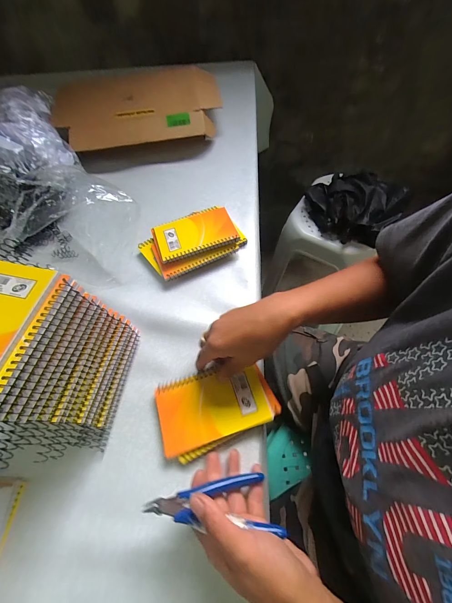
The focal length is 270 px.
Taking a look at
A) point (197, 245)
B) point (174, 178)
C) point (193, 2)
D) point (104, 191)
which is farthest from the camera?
point (193, 2)

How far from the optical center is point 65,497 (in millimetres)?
305

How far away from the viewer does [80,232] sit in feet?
1.560

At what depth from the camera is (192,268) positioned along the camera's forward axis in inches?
16.80

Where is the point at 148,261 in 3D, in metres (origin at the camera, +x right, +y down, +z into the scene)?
(-0.132, -0.067, 0.449)

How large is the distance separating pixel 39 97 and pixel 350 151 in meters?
1.174

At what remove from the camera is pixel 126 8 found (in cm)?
78.5

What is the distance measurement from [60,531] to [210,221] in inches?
17.61

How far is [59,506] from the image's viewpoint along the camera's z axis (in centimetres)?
30.1

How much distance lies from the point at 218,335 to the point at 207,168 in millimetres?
441

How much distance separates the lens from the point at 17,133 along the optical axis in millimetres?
471

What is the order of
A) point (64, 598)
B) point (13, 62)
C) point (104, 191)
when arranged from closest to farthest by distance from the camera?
point (64, 598) → point (104, 191) → point (13, 62)

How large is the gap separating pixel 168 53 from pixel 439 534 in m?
1.323

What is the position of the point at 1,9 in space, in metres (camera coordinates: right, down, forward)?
(-0.692, -0.901, 0.818)

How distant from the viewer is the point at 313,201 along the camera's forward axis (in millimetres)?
784

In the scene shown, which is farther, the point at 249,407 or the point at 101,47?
the point at 101,47

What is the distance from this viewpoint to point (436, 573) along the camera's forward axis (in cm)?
15.9

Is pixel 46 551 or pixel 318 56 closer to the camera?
pixel 46 551

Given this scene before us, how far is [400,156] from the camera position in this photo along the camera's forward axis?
1194 mm

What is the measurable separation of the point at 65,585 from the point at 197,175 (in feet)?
2.100

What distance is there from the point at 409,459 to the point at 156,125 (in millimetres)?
668

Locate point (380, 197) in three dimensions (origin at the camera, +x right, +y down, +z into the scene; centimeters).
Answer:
(42.7, -28.7, 73.2)
